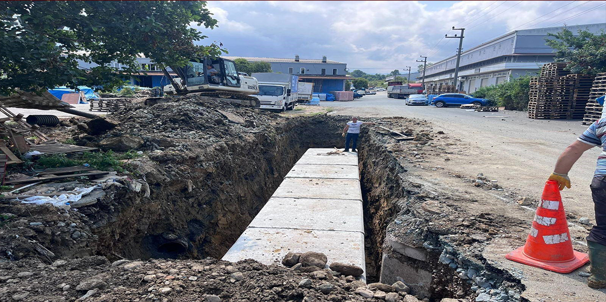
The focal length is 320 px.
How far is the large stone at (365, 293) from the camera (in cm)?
260.4
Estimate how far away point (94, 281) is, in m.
2.422
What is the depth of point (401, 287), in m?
3.006
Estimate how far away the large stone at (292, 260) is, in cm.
335.0
